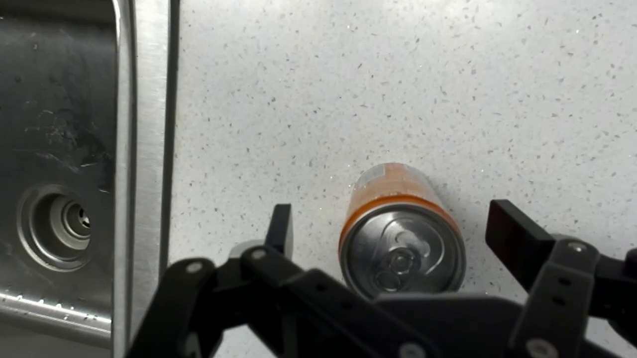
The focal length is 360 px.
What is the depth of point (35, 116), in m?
0.436
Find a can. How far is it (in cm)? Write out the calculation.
Position in the image: (401, 244)
Opposite edges: (341, 233), (455, 223)
Apparent size = √((455 - 341)² + (233 - 223)²) = 114 px
Actual size ≈ 4.9 cm
Distance = focal length · actual size / apparent size = 360 · 4.9 / 114 = 15.5 cm
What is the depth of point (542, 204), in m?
0.245
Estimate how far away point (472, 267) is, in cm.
26.0
